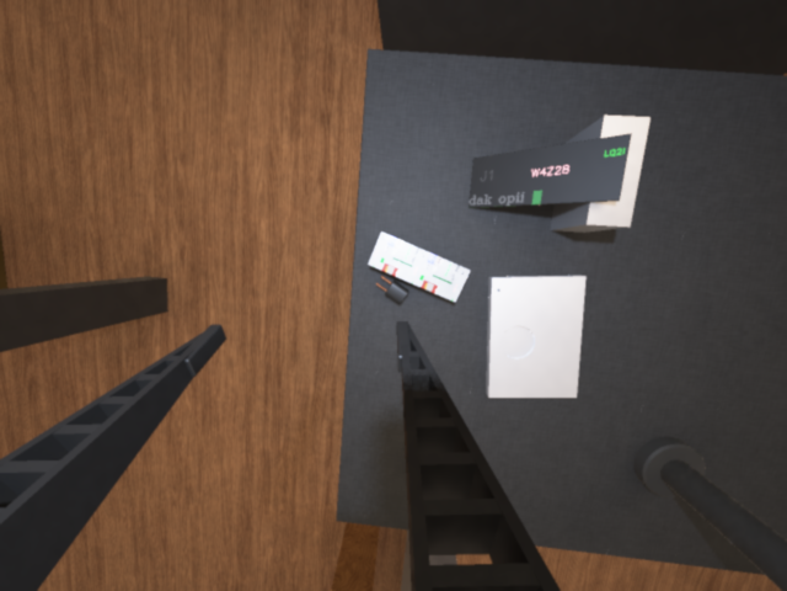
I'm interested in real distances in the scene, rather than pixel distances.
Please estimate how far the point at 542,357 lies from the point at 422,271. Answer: 21.8 cm
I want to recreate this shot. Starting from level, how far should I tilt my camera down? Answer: 81 degrees
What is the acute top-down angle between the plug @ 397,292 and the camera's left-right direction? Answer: 35 degrees
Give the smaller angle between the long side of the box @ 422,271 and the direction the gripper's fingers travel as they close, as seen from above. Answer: 24 degrees
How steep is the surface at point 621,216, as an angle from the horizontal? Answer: 0 degrees
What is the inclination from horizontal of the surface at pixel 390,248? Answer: 0 degrees
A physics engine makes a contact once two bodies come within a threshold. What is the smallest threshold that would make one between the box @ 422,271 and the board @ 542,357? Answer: 3.6 cm
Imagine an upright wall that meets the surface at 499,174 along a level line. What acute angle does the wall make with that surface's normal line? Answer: 35 degrees
